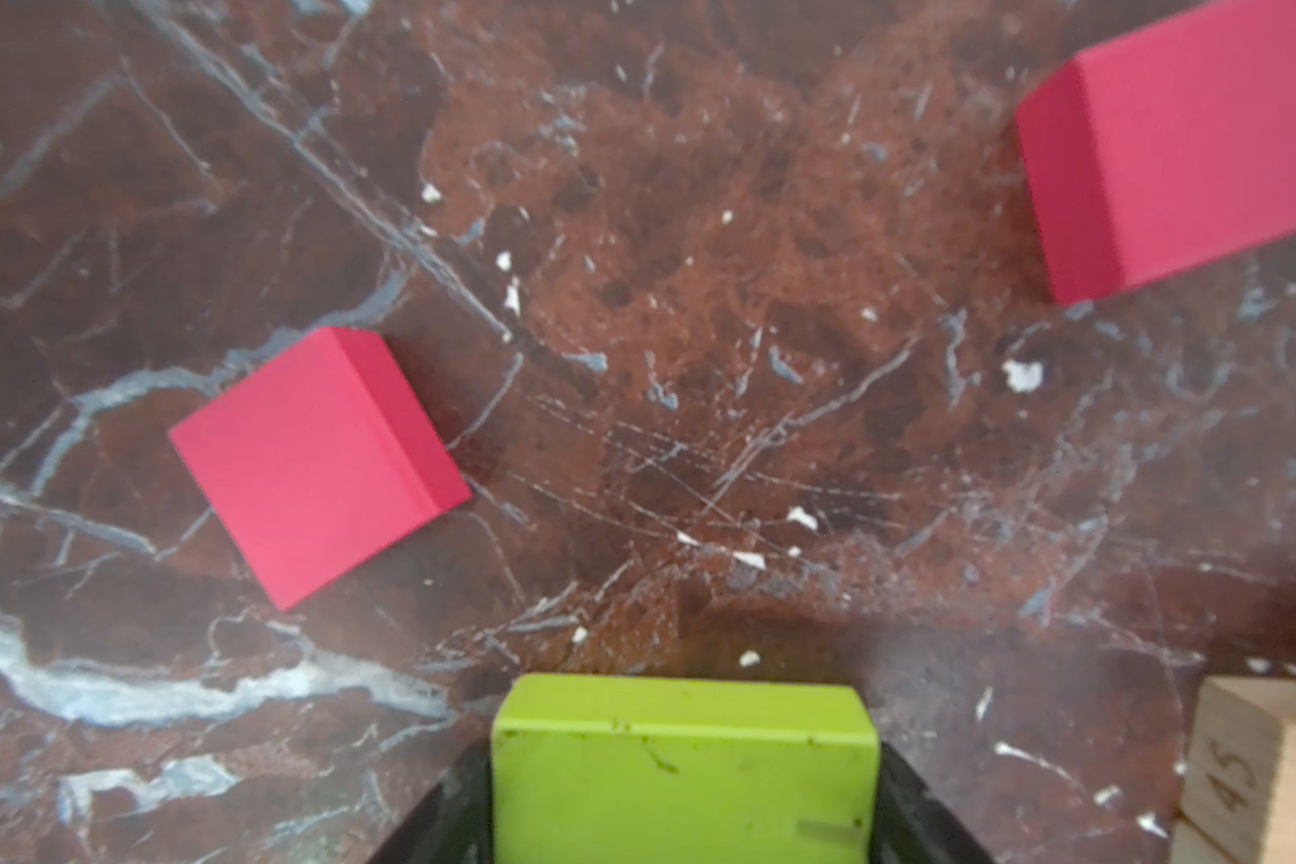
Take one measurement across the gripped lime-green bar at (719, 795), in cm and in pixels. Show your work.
Real span ~ 5.7 cm
Edges: (495, 787), (873, 802)
Span in the image = sqrt((873 - 495)**2 + (802 - 787)**2) = 378 px
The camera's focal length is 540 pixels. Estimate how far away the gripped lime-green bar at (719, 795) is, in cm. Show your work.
Depth = focal length * real span / span in the image = 540 * 5.7 / 378 = 8.1 cm
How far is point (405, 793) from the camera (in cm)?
10.3
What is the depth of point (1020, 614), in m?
0.094
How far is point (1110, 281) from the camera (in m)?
0.076
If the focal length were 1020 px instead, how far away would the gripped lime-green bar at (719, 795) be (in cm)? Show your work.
Depth = focal length * real span / span in the image = 1020 * 5.7 / 378 = 15.4 cm
